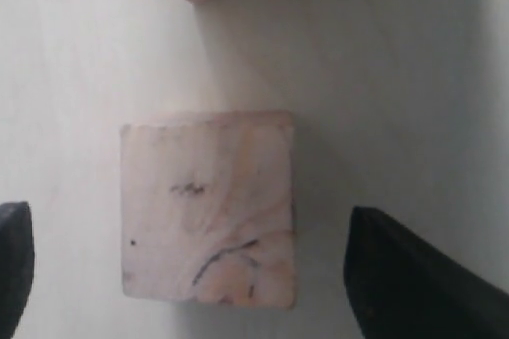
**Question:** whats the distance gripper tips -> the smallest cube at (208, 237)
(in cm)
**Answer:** 1.1 centimeters

